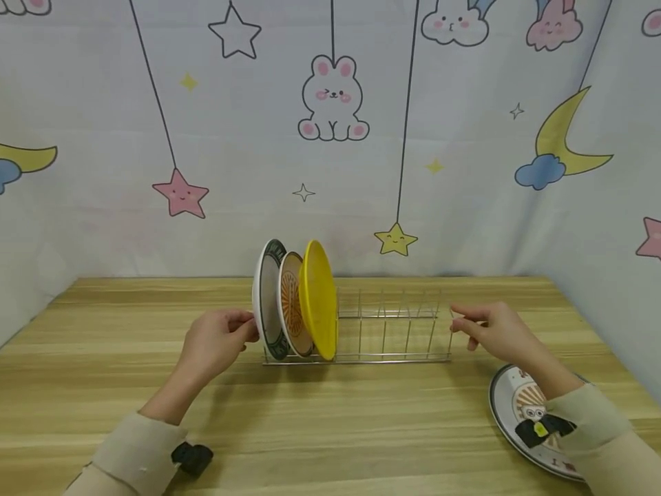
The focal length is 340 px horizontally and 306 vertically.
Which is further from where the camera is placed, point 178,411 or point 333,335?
point 333,335

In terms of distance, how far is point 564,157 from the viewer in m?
0.581

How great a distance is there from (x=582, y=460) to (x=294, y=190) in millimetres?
574

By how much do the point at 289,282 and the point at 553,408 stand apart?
0.386 metres

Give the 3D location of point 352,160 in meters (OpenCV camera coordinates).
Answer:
(0.040, -0.171, 0.597)

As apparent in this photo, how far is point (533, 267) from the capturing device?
0.707 meters

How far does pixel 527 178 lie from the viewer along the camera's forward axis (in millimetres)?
589

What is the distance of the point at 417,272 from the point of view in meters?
0.730

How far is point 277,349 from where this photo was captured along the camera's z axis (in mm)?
509

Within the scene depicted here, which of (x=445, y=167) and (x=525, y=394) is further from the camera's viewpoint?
(x=445, y=167)

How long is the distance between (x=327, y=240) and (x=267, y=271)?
0.178 metres

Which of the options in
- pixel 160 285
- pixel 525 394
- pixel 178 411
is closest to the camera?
pixel 178 411

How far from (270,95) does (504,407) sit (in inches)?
24.32

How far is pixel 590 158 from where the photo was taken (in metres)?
0.568

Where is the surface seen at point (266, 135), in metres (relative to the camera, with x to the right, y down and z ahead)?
(-0.105, -0.208, 0.577)

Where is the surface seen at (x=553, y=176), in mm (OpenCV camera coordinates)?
(422, -151, 595)

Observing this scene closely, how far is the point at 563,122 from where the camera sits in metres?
0.536

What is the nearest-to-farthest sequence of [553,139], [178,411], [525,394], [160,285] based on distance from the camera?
[178,411], [525,394], [553,139], [160,285]

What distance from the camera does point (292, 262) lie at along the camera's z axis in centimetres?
54.3

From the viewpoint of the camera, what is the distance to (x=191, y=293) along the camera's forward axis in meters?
0.686

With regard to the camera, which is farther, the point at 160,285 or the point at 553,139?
the point at 160,285

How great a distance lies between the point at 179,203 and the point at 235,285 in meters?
0.198

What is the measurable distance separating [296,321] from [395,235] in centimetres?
28.3
